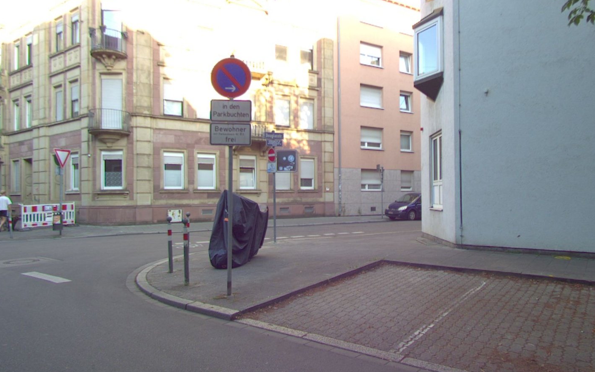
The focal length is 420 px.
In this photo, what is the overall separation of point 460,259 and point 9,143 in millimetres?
27701

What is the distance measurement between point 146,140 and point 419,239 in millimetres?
13888

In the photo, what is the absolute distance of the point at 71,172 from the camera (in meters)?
21.9

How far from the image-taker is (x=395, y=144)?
2860 centimetres

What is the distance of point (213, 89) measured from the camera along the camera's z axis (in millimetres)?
5841

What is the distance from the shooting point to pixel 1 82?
26501mm

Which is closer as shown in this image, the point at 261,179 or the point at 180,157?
the point at 180,157

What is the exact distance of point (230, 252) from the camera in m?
8.21

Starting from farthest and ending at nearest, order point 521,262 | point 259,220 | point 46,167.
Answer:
point 46,167 → point 259,220 → point 521,262

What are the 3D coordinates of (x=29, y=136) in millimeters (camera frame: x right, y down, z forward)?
(-15143, -2729, 24594)

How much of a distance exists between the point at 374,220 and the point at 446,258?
653 inches

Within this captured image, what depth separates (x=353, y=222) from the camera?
23.7 metres

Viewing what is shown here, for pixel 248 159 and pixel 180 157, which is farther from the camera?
pixel 248 159

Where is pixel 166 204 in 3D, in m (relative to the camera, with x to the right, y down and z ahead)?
(-6.40, 0.91, 20.96)

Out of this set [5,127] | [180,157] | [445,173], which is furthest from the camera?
[5,127]

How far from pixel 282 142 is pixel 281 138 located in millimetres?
139

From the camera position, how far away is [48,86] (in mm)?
23227

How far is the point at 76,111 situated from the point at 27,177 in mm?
6432

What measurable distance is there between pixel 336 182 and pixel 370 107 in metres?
5.72

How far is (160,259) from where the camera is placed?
10.2 m

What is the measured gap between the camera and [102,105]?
66.7 ft

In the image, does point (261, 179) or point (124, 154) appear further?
point (261, 179)

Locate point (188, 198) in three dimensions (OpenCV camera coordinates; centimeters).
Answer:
(-546, 60, 2160)
